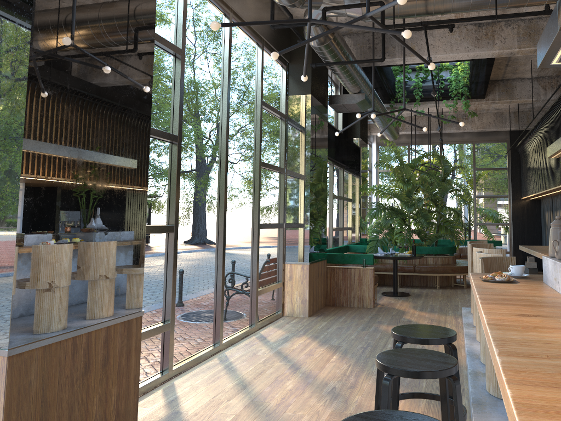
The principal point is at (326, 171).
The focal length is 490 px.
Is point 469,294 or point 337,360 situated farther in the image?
point 469,294

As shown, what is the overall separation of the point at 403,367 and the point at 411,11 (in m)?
3.75

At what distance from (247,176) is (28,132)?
146 inches

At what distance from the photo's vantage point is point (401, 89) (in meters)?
10.2

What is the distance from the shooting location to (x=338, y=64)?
235 inches

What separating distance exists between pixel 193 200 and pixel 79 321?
2148mm

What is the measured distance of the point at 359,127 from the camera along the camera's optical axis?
11.2m

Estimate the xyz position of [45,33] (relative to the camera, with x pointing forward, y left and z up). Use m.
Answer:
(2.54, 1.47, 0.72)

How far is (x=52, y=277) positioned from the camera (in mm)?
2555

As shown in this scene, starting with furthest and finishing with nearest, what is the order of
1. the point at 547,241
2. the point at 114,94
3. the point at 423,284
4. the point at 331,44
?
1. the point at 547,241
2. the point at 423,284
3. the point at 331,44
4. the point at 114,94

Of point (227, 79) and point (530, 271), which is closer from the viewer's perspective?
point (227, 79)

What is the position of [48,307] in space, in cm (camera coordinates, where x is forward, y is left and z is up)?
(253, 144, -71)

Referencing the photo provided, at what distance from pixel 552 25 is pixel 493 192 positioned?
41.2ft

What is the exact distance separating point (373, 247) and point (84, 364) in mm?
8182

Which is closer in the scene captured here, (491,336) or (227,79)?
(491,336)

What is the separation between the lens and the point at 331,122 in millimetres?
10051

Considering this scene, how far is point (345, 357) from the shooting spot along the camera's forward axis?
16.3 feet

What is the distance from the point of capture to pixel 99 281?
114 inches

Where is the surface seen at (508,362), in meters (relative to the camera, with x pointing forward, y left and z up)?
(1.21, -0.45, -0.48)

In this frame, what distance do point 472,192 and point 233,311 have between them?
34.3ft

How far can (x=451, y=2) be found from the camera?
4.86 m

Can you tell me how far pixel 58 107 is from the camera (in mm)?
2609

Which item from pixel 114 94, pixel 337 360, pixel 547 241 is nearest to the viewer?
pixel 114 94
